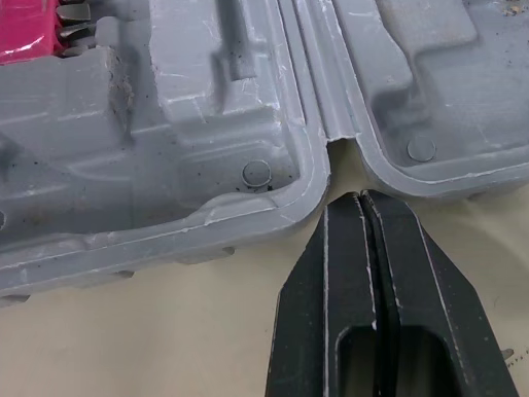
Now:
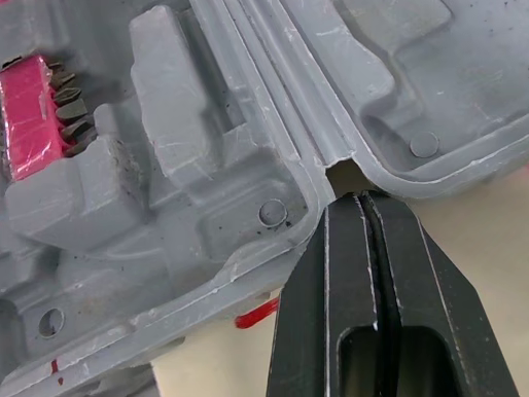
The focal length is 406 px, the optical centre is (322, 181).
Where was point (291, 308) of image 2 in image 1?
on the gripper
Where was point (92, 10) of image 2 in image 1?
out of view
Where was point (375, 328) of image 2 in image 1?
on the gripper
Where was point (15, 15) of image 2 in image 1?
out of view
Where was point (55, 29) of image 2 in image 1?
out of view
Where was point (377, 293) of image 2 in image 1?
on the gripper
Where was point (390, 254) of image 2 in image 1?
on the gripper
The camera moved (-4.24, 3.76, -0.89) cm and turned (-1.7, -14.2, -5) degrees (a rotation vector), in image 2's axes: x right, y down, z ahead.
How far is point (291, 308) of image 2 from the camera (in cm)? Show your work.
Match in image 1: it moves with the camera, so can't triangulate
Estimated depth ≈ 6.2 cm
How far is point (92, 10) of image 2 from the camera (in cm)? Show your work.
Match in image 1: out of view, so can't triangulate
Estimated depth ≈ 16.6 cm
